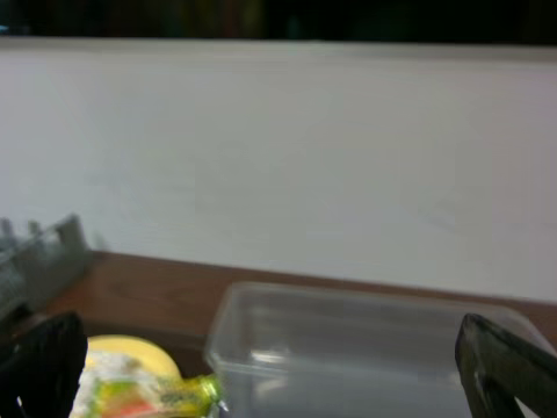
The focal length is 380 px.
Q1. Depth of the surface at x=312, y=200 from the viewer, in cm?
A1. 61.4cm

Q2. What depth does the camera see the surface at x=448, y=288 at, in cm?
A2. 63.2cm

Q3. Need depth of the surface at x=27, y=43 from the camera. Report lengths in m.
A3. 0.594m

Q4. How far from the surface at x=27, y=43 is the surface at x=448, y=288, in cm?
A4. 80.1cm

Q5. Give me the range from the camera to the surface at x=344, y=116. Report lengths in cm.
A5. 56.3cm

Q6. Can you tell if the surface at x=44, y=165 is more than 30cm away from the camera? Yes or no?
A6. yes

